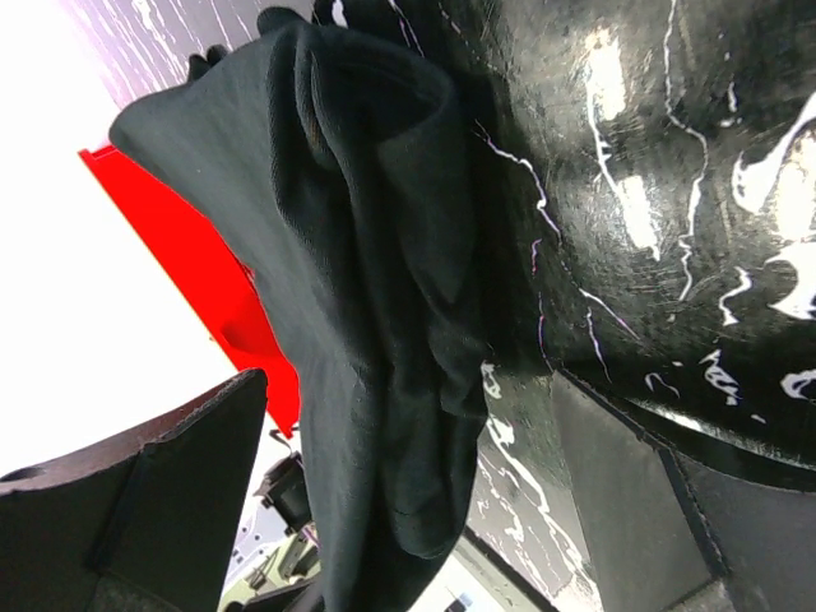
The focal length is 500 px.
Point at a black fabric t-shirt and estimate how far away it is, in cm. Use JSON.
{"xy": [315, 145], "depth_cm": 11.7}
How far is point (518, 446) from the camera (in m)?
0.215
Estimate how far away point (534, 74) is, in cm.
9.3
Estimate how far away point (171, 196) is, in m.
0.563
